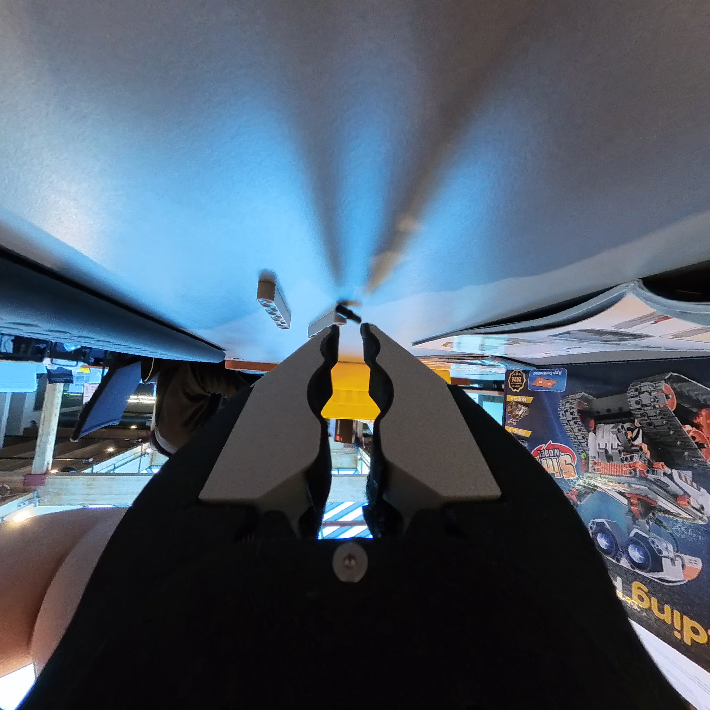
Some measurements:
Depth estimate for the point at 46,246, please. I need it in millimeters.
~105 mm
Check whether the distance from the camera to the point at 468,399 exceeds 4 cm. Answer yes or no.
yes
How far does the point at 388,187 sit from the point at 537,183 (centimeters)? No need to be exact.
~3 cm
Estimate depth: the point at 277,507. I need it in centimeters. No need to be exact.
~7 cm
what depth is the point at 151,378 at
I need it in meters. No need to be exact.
~1.08 m
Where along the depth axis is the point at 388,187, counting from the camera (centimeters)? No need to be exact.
~6 cm
